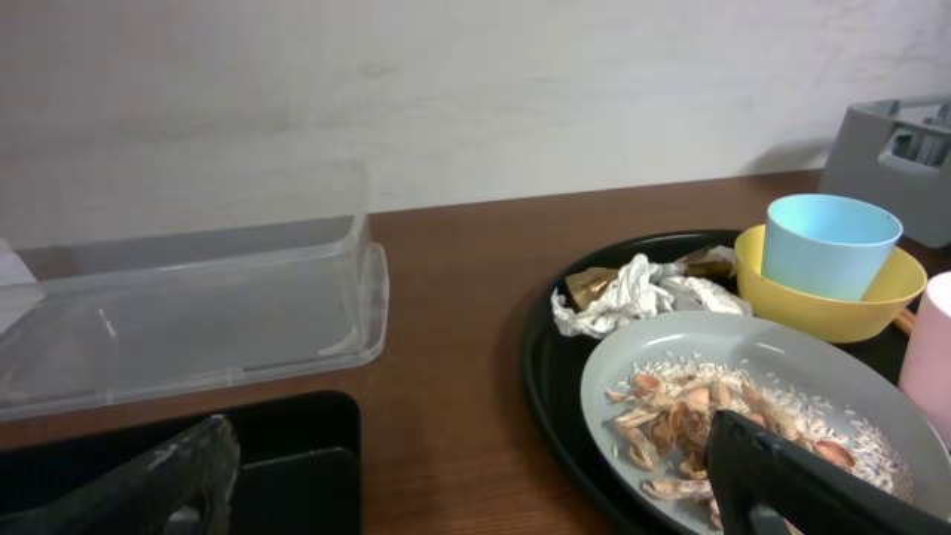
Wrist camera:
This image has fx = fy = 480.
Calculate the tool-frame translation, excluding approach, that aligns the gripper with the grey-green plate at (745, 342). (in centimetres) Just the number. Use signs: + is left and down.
[-19.3, 12.7]
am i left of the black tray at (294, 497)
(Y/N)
N.
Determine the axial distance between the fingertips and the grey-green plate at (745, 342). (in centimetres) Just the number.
21.6
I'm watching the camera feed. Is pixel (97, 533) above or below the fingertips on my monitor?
Below.
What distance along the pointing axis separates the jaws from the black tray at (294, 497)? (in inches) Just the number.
4.5
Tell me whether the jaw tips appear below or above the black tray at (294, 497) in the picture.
Above.
